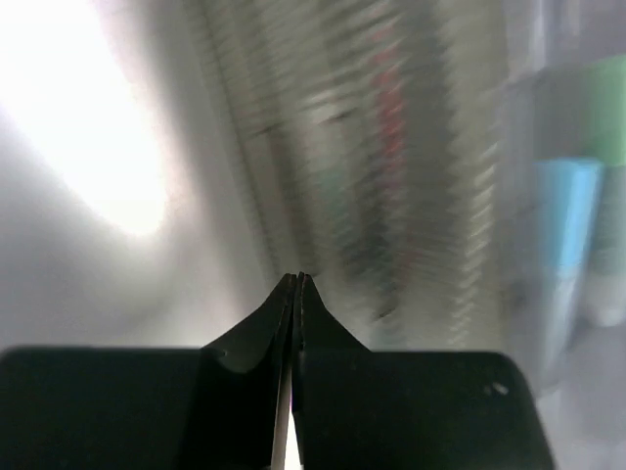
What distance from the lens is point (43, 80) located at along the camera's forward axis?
155 millimetres

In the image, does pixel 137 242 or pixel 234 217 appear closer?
pixel 137 242

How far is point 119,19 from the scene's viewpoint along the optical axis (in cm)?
16.5

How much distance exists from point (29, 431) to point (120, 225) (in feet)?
0.539

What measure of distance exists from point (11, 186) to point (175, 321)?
0.094 metres

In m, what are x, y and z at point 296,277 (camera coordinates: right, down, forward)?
(-0.006, 0.013, 0.142)

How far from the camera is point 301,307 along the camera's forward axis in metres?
0.106

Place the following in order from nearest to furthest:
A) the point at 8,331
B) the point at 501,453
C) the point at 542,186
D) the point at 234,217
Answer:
the point at 501,453 → the point at 542,186 → the point at 8,331 → the point at 234,217

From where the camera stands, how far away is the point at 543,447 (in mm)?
31

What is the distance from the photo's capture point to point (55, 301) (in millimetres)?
169

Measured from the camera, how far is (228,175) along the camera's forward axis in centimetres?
20.2

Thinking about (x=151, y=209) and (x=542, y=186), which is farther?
(x=151, y=209)

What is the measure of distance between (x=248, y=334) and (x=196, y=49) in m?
0.154

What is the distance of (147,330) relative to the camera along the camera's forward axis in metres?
0.192

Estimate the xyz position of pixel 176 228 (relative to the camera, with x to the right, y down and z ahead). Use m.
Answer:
(-0.069, -0.006, 0.192)

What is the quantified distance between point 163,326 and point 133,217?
0.189 feet

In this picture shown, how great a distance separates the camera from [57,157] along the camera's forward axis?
16.2cm

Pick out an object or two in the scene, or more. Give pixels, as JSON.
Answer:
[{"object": "blue marker", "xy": [567, 245]}, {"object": "green marker", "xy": [607, 108]}]
